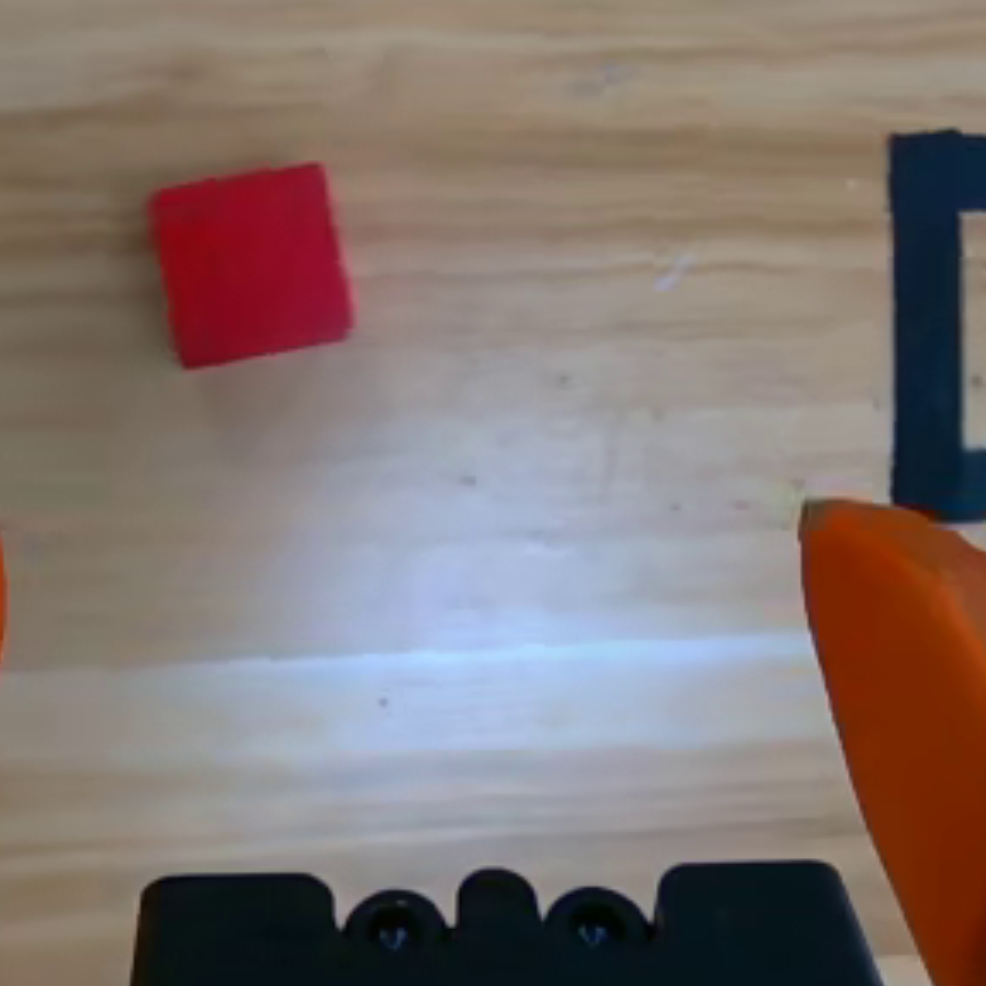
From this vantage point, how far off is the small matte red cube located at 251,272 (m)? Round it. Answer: 0.30
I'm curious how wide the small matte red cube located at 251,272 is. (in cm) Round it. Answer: 4
